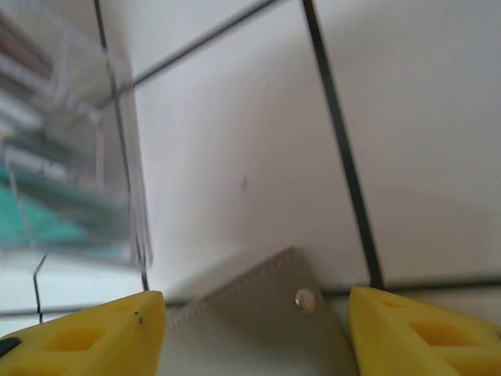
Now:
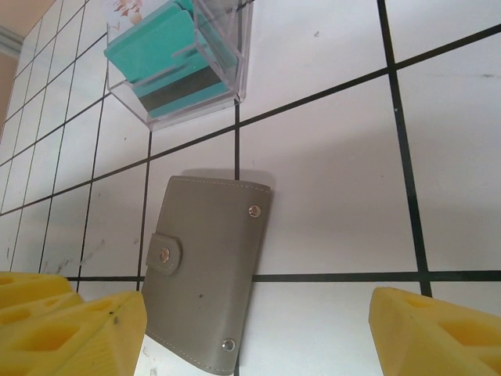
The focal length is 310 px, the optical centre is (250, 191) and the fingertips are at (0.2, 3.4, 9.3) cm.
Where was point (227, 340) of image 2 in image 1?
out of view
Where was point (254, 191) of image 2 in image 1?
out of view
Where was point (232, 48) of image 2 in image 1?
[112, 194]
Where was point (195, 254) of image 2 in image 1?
out of view
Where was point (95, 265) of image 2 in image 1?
out of view
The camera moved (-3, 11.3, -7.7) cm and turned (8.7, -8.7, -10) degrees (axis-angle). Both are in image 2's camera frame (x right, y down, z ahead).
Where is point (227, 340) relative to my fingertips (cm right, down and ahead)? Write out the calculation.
In image 1: out of view, so can't triangulate
Estimated depth ≈ 16.5 cm
Right of the camera = (x - centre x) × depth / focal length = (227 - 250) × 16.5 / 310 = -1.2 cm
Down from the camera = (y - centre y) × depth / focal length = (340 - 191) × 16.5 / 310 = 7.9 cm
Offset = (right, down, depth) - fingertips = (-1.2, 7.9, 16.5) - (0.2, 3.4, 9.3) = (-1.4, 4.5, 7.2) cm
Would closing now pinch that exact spot? no
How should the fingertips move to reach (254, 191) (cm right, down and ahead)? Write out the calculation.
In image 1: out of view, so can't triangulate
Estimated depth ≈ 17.5 cm
Right of the camera = (x - centre x) × depth / focal length = (254 - 250) × 17.5 / 310 = 0.2 cm
Down from the camera = (y - centre y) × depth / focal length = (191 - 191) × 17.5 / 310 = 0.0 cm
Offset = (right, down, depth) - fingertips = (0.2, 0.0, 17.5) - (0.2, 3.4, 9.3) = (0.0, -3.4, 8.2) cm
Would closing now pinch that exact spot? no
